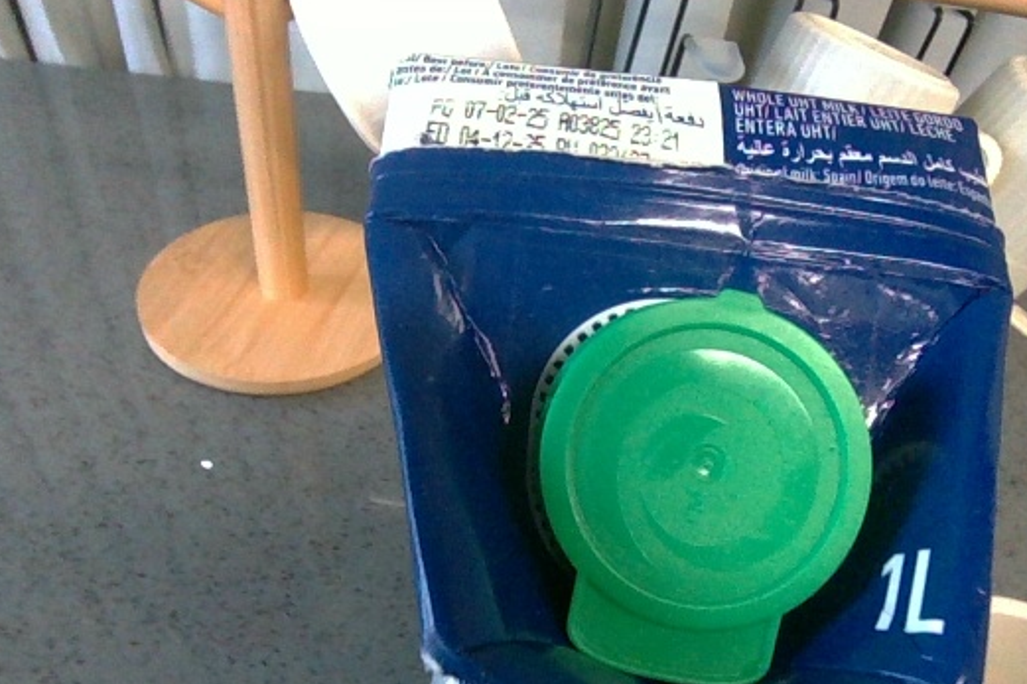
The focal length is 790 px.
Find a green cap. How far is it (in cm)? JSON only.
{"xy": [704, 438], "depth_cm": 7.2}
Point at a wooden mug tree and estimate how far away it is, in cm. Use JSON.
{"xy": [253, 304], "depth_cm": 35.9}
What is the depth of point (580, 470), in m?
0.073
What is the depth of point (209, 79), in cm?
53.3
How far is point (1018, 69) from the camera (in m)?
0.315
